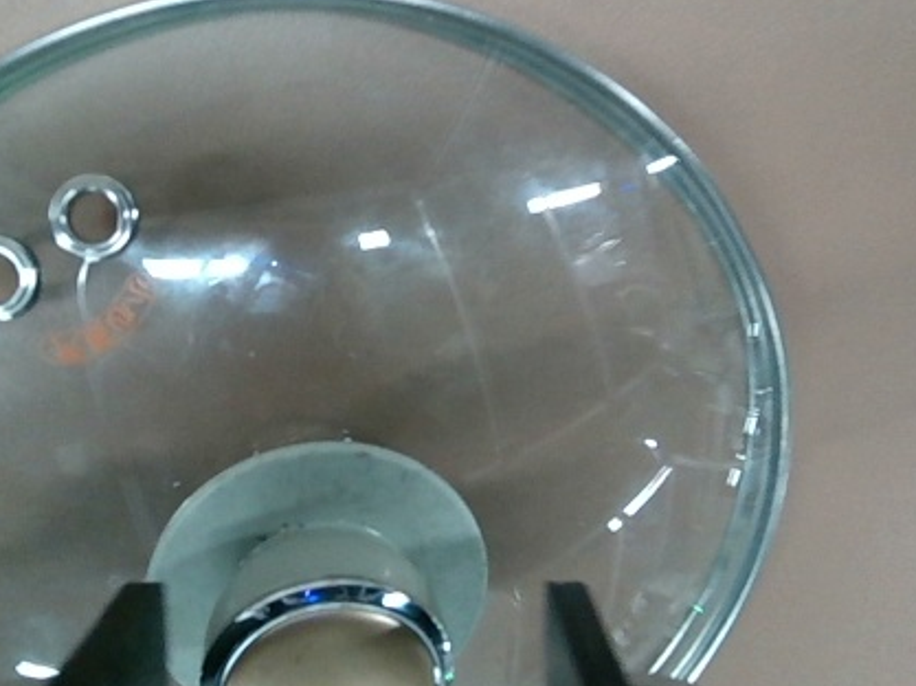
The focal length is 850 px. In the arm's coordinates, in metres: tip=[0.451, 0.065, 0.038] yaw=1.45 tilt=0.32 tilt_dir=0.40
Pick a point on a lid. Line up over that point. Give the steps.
Lid: at (218, 229)
Going straight down, the gripper lands at: (355, 617)
Gap right in the image ≈ -0.020 m
Gap up in the image ≈ 0.068 m
Image right, in the arm's axes = (cos(yaw), sin(yaw)) = (cos(1.45), sin(1.45)) = (0.121, 0.993)
Image up, in the arm's axes = (-sin(yaw), cos(yaw)) = (-0.993, 0.121)
Move = gap right × image right + gap up × image up = -0.020 × (0.121, 0.993) + 0.068 × (-0.993, 0.121) = (-0.070, -0.012) m
New position = tip + move = (0.451, 0.065) + (-0.070, -0.012) = (0.381, 0.053) m
Distance to move = √((-0.070)² + (-0.012)²) = 0.071 m
Lined up before the move (within 0.02 m)? 0.071 ≥ 0.02, so no
